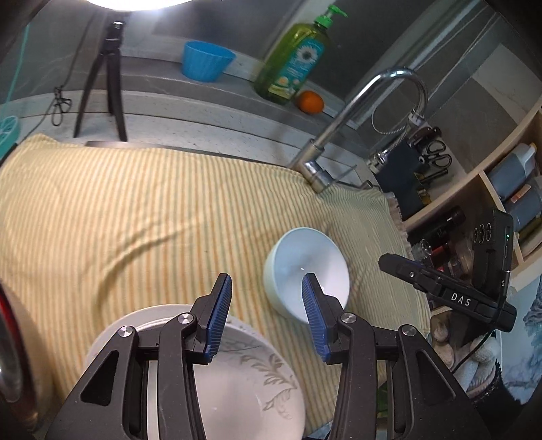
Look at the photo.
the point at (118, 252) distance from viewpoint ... 0.17 metres
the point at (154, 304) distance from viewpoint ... 0.17 metres
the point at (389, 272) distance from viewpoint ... 0.18 metres
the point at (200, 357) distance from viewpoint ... 0.06 metres
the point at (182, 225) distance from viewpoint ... 0.23 metres
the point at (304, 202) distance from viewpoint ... 0.36 metres
